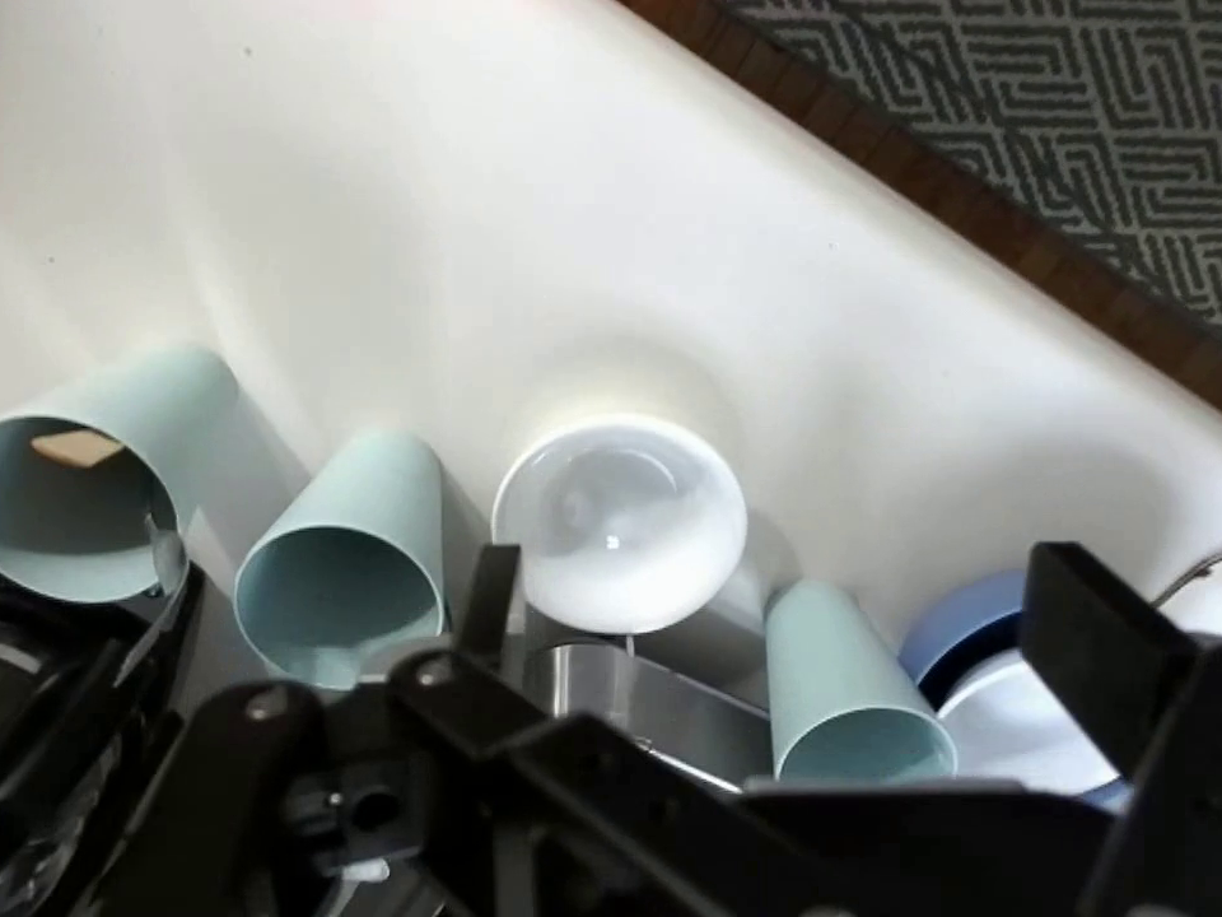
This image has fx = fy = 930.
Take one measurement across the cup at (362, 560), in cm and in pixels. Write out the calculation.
Real size ~ 8.7 cm
Endpoints: (244, 563), (441, 559)
Size in the image = sqrt((441 - 244)**2 + (563 - 559)**2) = 197 px
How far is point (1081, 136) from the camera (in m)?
1.323
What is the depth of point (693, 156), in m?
0.436
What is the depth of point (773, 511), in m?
0.529
